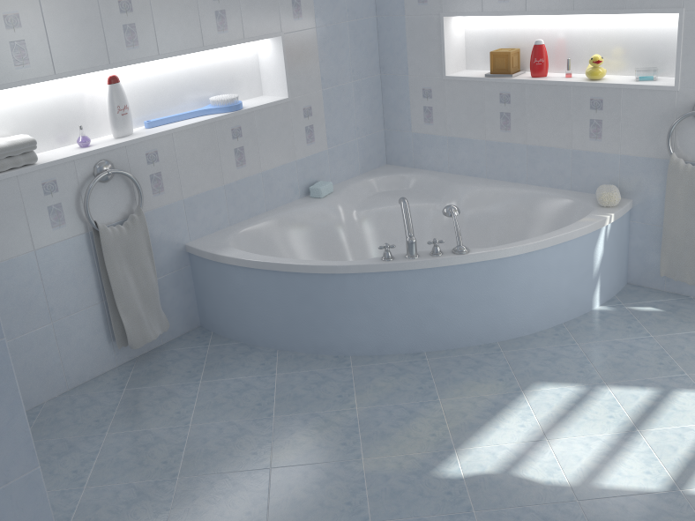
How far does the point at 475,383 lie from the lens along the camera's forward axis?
323 cm

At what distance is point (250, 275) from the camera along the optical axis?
3.56 metres

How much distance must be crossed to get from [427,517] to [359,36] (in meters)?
2.82

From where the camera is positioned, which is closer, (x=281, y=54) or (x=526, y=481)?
(x=526, y=481)

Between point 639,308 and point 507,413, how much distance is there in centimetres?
110

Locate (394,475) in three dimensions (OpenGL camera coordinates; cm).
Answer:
(16, -74, -272)

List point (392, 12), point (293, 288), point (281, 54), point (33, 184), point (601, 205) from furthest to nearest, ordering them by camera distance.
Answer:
point (392, 12), point (281, 54), point (601, 205), point (293, 288), point (33, 184)

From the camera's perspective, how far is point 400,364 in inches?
135

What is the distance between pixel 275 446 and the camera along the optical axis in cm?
294

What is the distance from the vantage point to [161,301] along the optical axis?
3.74 m

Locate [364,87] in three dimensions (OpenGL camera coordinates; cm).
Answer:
(10, 101, -453)

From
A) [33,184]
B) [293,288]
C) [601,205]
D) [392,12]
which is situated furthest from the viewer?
[392,12]

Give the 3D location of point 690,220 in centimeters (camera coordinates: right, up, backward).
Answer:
(157, 18, -360)

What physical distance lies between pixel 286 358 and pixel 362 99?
5.66 feet

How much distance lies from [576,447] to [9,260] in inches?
90.3

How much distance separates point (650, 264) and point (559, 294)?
2.01ft

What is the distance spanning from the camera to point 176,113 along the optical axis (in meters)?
3.82

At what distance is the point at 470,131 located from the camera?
4319mm

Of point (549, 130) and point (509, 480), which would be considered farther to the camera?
point (549, 130)

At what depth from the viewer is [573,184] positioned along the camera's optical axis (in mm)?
4006

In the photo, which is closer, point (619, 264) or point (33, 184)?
point (33, 184)

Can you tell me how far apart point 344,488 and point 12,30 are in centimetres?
211

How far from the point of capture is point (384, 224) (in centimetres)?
432
